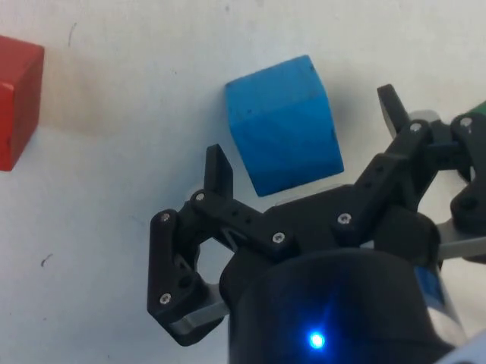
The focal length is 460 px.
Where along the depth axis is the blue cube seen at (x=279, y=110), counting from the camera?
Estimated at 22.0 cm.
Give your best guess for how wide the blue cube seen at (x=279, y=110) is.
Just about 4.8 cm.
